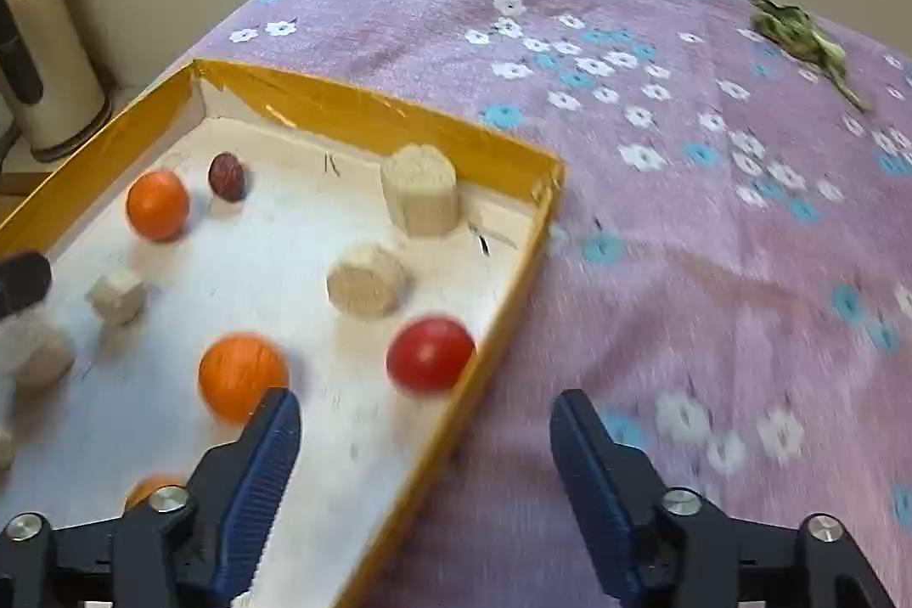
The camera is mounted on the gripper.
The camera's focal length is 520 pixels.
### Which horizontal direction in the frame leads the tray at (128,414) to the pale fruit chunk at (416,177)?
Right

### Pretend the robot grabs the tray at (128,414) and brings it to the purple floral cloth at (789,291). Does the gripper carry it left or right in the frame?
Right

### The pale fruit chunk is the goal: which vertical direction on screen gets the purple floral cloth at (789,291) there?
Up

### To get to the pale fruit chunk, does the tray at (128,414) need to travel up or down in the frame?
Up

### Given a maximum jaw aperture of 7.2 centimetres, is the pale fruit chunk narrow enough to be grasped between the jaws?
Yes

